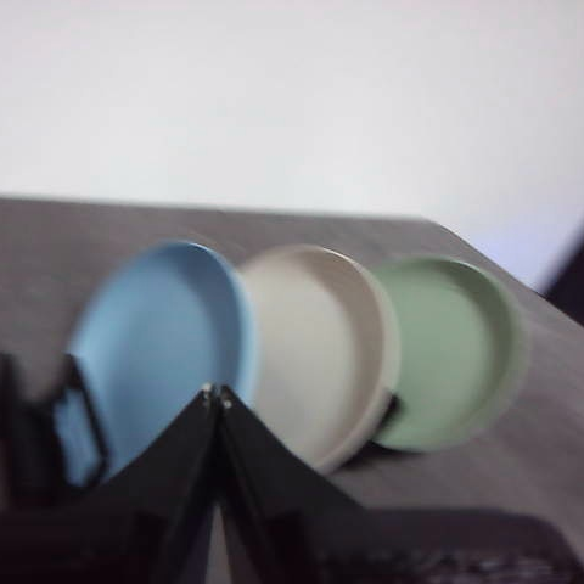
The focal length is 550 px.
> How far sideways must you move the gripper to be aligned with the blue plate at column 159, row 340?
That's 4.4 cm left.
> How far does the hand need to go straight ahead to be even with the blue plate at column 159, row 340?
Something like 27.5 cm.
